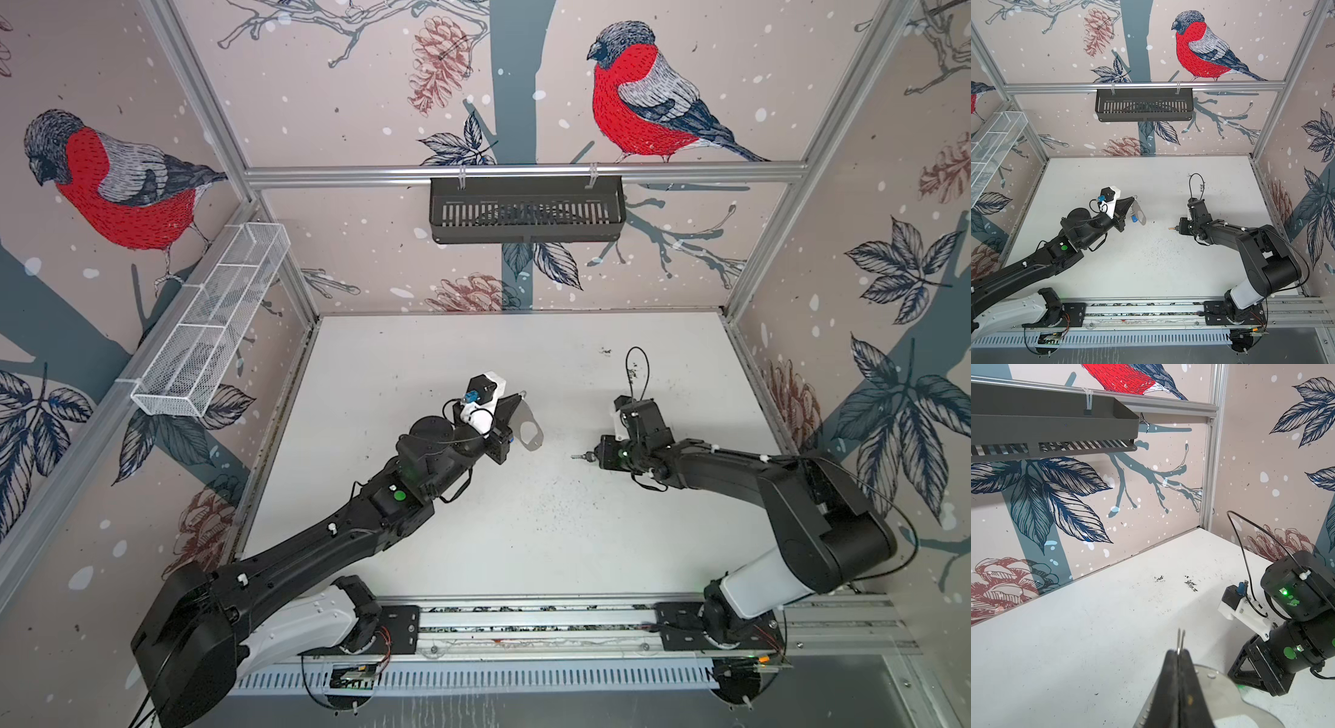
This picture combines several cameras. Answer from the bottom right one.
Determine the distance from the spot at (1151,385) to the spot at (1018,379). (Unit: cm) 31.5cm
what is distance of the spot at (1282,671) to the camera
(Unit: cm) 26.9cm
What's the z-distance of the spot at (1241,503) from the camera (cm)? 73.3cm
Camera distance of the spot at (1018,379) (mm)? 423mm
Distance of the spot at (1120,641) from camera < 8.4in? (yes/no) No
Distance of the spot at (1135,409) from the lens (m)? 0.529m
